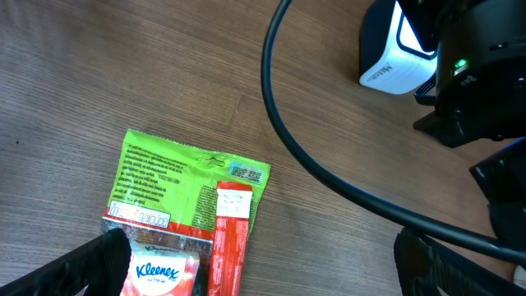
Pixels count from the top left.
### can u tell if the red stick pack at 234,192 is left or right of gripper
left

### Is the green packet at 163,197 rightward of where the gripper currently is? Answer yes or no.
no

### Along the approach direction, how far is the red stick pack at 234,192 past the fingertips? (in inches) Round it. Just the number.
5

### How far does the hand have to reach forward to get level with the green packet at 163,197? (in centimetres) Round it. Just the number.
12

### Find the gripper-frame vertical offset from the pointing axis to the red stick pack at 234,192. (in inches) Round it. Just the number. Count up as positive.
-3

